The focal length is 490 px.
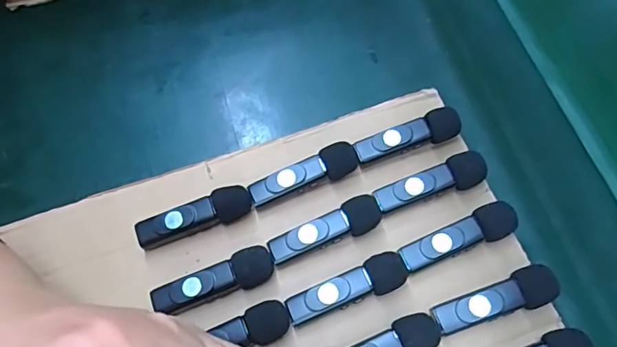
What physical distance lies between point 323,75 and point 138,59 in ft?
0.426

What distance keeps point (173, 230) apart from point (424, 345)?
14.4 cm

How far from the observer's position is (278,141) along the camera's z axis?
0.301 meters

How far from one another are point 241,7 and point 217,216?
0.166 meters

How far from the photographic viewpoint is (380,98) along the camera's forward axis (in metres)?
0.309

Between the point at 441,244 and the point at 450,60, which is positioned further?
the point at 450,60

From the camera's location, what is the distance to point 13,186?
0.977 ft

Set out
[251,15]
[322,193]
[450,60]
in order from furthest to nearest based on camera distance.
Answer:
[251,15] > [450,60] > [322,193]

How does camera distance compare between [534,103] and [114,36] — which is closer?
[534,103]

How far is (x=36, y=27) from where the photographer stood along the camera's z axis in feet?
1.180

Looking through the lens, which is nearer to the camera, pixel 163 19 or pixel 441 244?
pixel 441 244

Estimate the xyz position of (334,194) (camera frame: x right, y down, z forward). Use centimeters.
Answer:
(1.5, 1.2, 28.8)

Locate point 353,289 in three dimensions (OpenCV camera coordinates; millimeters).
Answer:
(23, 59, 247)

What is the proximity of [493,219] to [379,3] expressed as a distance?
174 millimetres

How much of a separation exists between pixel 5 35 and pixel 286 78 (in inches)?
8.36

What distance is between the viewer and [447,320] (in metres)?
0.242

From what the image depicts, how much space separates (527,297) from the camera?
241mm

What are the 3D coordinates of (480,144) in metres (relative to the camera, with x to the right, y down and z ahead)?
(0.103, -0.017, 0.290)

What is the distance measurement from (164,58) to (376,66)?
144 millimetres

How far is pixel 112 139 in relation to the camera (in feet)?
1.029

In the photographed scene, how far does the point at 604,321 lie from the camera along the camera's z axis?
25.1cm

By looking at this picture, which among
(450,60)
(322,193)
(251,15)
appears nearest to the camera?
(322,193)

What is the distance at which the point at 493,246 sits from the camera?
0.264 meters
